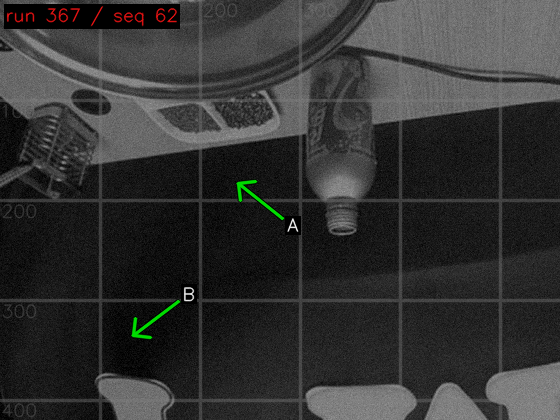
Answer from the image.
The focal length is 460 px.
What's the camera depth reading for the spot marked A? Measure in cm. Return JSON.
{"result_cm": 69.0}
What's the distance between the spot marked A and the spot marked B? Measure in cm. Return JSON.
{"result_cm": 32.2}
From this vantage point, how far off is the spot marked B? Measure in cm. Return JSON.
{"result_cm": 65.9}
